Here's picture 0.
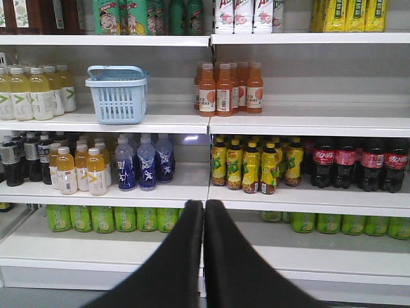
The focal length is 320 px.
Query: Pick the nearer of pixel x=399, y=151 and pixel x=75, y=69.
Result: Pixel x=399, y=151.
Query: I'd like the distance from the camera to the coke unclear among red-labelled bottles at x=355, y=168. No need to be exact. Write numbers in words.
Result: Four feet.
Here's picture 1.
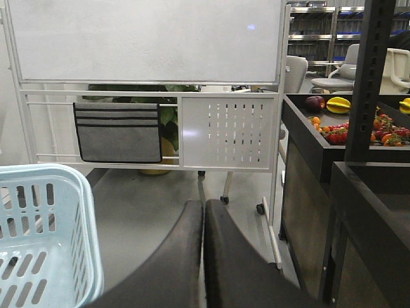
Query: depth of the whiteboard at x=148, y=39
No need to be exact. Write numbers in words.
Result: Four feet.
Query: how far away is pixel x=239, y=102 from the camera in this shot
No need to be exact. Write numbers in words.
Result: Five feet.
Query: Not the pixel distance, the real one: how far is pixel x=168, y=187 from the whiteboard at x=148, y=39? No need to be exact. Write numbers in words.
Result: Four feet.
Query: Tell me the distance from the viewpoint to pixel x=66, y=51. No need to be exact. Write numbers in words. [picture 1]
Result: Five feet.
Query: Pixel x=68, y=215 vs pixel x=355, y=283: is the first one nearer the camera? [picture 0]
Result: No.
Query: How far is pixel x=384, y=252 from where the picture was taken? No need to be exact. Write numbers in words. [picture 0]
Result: Four feet.
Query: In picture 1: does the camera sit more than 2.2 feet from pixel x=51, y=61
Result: Yes.
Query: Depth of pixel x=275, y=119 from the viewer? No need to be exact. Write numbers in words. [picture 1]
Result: Five feet.
